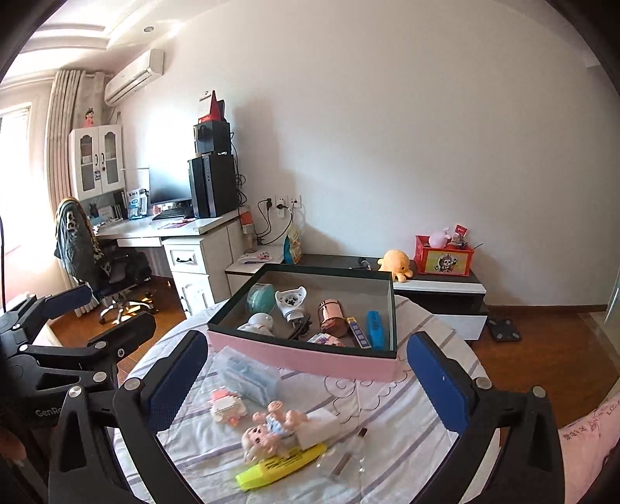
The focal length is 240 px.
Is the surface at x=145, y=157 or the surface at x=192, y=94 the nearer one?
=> the surface at x=192, y=94
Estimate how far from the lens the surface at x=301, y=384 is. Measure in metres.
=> 0.30 m
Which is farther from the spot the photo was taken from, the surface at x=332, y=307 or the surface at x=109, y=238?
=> the surface at x=109, y=238
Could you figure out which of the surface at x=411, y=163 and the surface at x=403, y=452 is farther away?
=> the surface at x=411, y=163
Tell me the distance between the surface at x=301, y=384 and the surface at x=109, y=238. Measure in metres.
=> 1.88 m
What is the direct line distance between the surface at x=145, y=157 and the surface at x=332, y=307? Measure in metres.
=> 2.23 m
